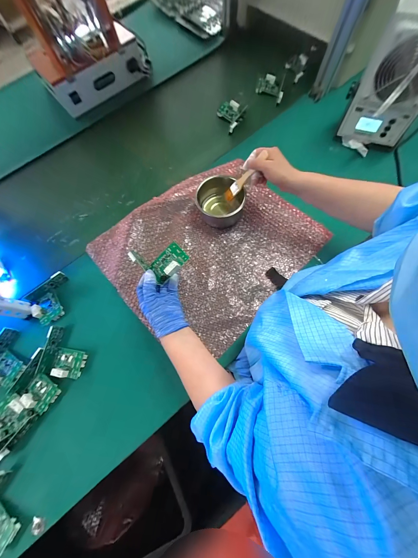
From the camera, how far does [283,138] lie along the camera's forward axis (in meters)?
0.701

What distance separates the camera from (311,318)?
0.757 ft

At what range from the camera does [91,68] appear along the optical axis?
2.096 ft

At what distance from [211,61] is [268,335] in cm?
100.0

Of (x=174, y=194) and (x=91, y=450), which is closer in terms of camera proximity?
(x=91, y=450)

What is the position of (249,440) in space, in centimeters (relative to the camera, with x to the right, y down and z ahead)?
(4.5, 18.0, 23.4)

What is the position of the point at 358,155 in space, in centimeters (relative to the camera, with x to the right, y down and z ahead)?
(40.7, -33.6, 57.2)

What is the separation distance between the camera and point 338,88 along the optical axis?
0.619m

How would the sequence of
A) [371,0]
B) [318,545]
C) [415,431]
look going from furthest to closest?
[371,0], [318,545], [415,431]

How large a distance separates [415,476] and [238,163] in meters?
0.615

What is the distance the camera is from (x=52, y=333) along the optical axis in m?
0.475

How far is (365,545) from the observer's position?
117mm

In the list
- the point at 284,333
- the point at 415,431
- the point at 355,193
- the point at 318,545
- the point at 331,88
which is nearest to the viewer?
the point at 415,431

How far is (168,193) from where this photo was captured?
563 mm

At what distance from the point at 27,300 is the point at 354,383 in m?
0.651

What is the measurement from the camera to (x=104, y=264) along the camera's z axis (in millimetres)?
542

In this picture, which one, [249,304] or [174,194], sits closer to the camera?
[249,304]

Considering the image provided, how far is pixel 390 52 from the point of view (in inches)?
15.86

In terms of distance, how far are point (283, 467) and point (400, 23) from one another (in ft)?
2.259

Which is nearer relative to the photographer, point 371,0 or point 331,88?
point 371,0

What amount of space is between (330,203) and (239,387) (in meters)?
0.376

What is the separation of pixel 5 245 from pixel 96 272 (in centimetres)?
27.8

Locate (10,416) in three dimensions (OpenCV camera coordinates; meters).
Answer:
(-0.407, 0.283, 0.431)
